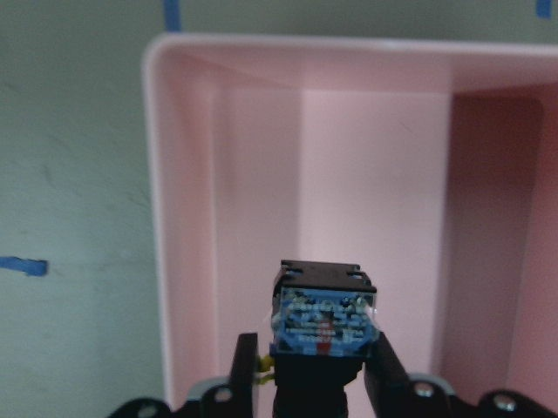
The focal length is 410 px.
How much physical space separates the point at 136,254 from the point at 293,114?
0.156 meters

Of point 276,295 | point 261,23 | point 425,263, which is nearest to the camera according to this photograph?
point 276,295

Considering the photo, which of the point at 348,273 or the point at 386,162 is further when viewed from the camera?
the point at 386,162

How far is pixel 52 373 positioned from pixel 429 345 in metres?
0.296

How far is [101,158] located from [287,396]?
0.738 ft

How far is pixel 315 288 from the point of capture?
0.441ft

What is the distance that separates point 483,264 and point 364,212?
10.0cm

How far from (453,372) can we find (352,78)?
0.237 metres

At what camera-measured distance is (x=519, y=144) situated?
0.290 meters

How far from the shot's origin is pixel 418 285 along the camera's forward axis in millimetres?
307

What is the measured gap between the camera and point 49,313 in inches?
12.22

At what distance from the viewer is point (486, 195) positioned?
296 mm

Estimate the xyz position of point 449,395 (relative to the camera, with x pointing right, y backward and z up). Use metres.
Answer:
(0.047, -0.113, -0.052)

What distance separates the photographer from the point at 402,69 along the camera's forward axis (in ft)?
0.793

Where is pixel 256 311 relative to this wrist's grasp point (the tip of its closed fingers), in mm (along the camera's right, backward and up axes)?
(-30, -151, -20)

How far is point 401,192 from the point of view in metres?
0.295

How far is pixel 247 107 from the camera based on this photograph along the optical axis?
0.944 feet

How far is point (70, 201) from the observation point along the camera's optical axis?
297 millimetres

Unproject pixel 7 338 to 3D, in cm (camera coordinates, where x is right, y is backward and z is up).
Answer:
(-21.2, -31.3, -10.0)

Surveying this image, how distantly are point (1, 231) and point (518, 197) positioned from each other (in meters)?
0.383

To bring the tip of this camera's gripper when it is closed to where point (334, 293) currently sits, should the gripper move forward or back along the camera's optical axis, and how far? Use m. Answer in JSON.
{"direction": "back", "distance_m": 0.027}

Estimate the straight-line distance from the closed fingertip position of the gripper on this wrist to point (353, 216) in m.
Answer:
0.153

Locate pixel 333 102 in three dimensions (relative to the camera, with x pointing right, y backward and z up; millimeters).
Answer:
(38, -286, 77)

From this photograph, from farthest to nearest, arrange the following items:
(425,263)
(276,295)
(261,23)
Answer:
(425,263) → (261,23) → (276,295)

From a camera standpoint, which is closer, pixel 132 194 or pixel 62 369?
pixel 132 194

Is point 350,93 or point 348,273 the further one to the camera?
point 350,93

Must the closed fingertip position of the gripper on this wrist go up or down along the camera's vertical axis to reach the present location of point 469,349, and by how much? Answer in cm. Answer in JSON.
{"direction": "down", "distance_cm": 5.1}
